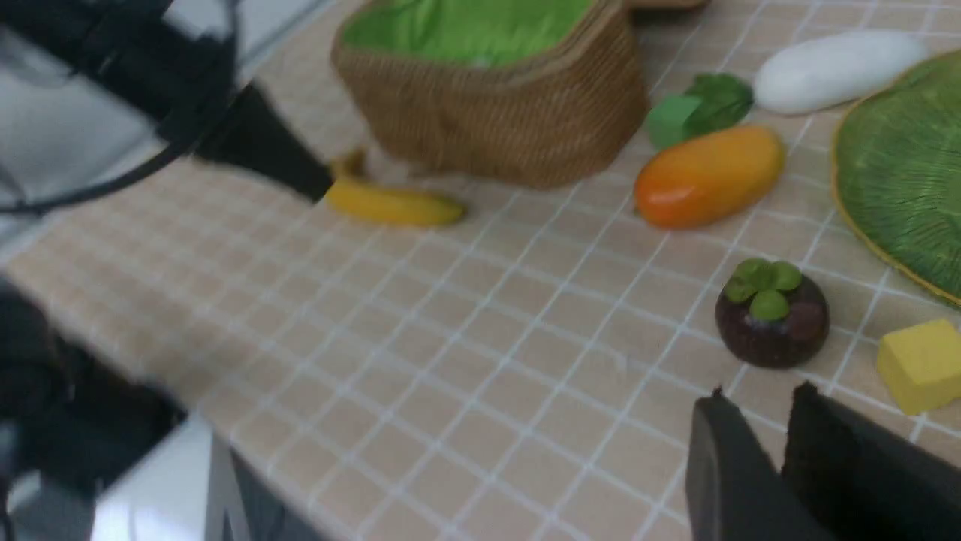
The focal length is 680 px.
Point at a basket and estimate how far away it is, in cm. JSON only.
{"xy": [528, 122], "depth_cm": 53.0}
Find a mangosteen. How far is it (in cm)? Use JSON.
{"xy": [772, 318], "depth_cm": 38.9}
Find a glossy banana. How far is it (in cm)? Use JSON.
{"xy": [375, 204], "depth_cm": 60.9}
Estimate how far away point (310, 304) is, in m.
0.586
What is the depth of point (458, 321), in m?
0.527
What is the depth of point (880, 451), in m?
0.091
